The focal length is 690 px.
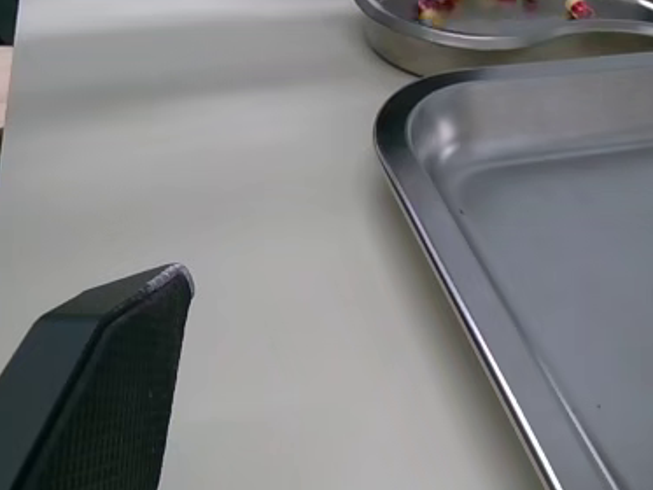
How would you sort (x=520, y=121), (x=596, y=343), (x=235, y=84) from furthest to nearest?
(x=235, y=84), (x=520, y=121), (x=596, y=343)

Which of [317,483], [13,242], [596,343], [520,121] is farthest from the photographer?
[520,121]

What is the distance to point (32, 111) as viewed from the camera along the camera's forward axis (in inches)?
10.37

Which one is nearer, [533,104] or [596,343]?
[596,343]

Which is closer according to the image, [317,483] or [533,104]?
[317,483]

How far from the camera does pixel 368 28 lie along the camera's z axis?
29.7 centimetres

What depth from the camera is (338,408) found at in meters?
0.163

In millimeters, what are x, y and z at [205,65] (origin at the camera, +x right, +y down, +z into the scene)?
(-50, -74, 287)

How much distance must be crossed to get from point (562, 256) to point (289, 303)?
3.30 inches

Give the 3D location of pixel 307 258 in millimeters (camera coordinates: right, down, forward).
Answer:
(-6, 4, 202)

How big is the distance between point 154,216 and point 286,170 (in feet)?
0.151

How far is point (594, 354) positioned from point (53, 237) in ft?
0.524

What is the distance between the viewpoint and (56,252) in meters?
0.206

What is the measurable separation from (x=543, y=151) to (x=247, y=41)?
0.140m

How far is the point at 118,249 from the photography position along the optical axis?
206mm

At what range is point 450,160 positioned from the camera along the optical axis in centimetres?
23.3

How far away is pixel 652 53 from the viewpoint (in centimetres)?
25.7

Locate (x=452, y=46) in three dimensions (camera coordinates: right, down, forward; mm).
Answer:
(50, -79, 267)

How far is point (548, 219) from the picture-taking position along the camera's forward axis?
21.5cm

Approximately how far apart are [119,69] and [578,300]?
0.202 m

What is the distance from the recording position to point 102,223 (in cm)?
21.5

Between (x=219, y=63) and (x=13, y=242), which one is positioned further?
(x=219, y=63)
